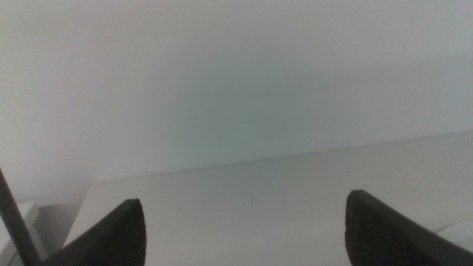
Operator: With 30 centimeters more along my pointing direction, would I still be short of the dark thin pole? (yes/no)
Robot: no
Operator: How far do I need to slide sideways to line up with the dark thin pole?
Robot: That's 28.1 centimeters left.
